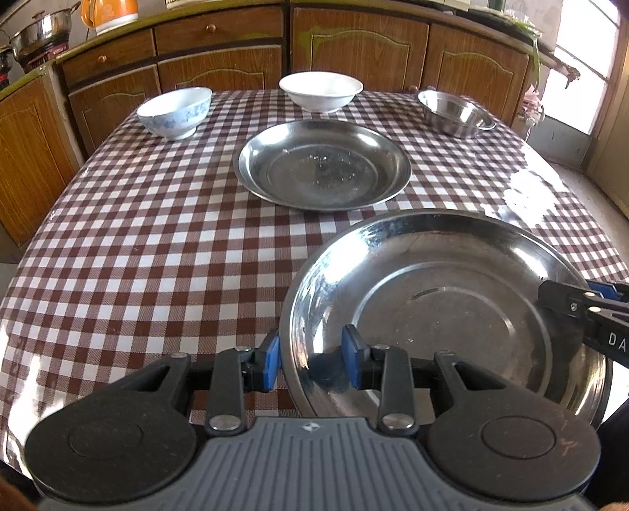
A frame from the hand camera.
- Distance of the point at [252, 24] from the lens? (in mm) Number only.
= 567
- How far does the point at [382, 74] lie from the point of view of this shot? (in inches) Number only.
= 26.9
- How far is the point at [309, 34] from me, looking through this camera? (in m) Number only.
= 0.594
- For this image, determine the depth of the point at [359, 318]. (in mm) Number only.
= 182
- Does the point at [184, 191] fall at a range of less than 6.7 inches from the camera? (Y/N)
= N
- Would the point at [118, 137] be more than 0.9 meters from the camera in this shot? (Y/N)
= N
